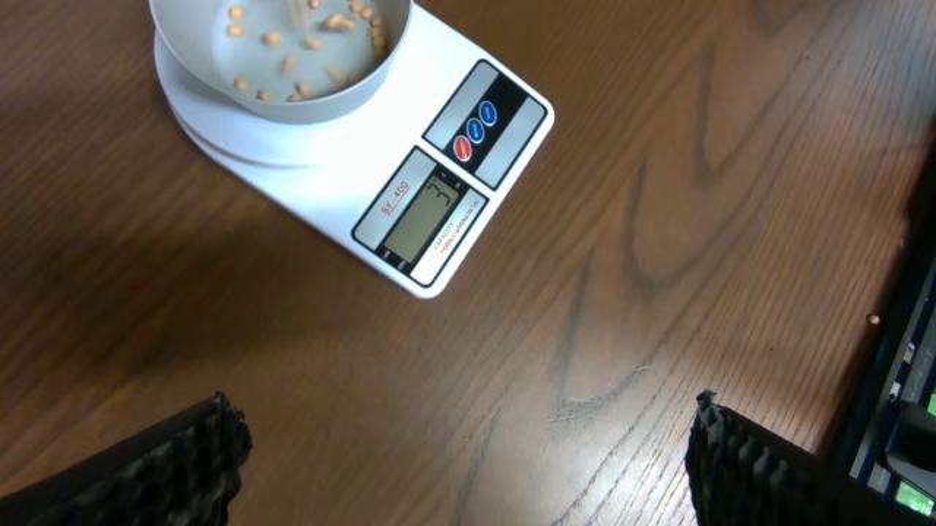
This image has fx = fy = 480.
Question: what sideways move puts the gripper in line with the scale at (395,176), in centimetres? Use a full sentence.
Answer: To be in line with the scale at (395,176), the fingertips should slide 4.4 cm left.

Question: Along the approach axis only, how far from the fingertips to the scale at (395,176), in centimetres? Use a full sentence.
Answer: Ignoring sideways offset, the scale at (395,176) is ahead of the fingertips along the gripper's pointing direction by 20.1 cm.

